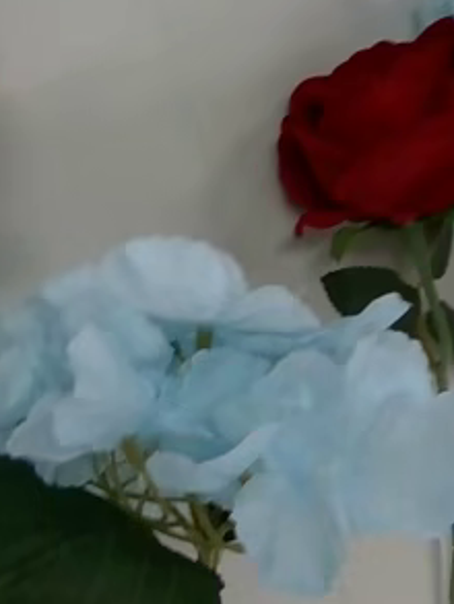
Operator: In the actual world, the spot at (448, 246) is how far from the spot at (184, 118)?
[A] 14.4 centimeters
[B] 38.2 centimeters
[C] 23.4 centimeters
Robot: A
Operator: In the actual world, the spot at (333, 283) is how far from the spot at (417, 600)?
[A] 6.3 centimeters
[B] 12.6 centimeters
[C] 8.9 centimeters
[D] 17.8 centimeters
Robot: D
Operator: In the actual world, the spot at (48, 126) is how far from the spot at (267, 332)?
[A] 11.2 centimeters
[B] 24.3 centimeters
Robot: A
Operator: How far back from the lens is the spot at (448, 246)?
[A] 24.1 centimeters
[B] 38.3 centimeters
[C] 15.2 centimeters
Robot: B
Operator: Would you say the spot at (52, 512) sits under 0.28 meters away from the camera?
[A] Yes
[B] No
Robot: A
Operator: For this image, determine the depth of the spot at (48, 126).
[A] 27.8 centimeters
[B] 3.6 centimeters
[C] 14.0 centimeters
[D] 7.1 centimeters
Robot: A
